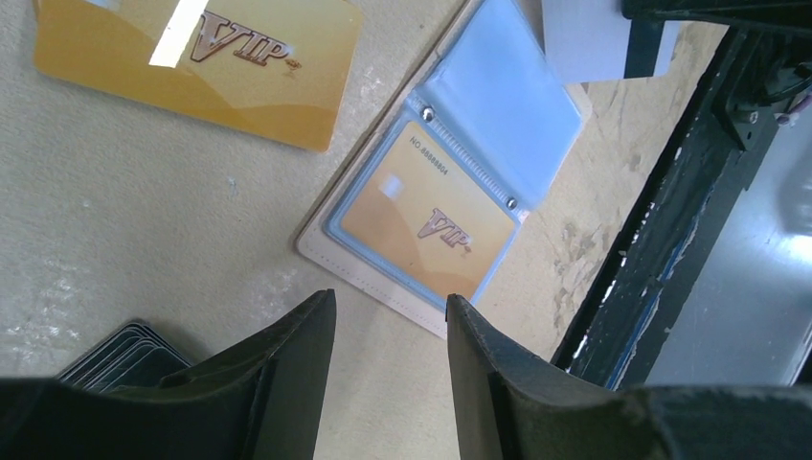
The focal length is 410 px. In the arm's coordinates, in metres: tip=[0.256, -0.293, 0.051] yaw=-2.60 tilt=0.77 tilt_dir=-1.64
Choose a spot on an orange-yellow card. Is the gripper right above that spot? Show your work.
Orange-yellow card: pixel (237, 62)
Spot straight below the gripper: (347, 268)
Error right in the picture ≈ -0.041 m
Error up in the picture ≈ 0.081 m
Picture right, in the arm's axes = (cos(yaw), sin(yaw)) = (cos(-2.60), sin(-2.60)) = (-0.857, -0.516)
Picture up, in the arm's axes = (-sin(yaw), cos(yaw)) = (0.516, -0.857)
Move = error right × picture right + error up × picture up = -0.041 × (-0.857, -0.516) + 0.081 × (0.516, -0.857) = (0.077, -0.048) m
Goal = tip + move = (0.256, -0.293) + (0.077, -0.048) = (0.333, -0.341) m
Length of the move = √(0.077² + (-0.048)²) = 0.091 m
Lined up (within 0.02 m)? 0.091 ≥ 0.02, so no
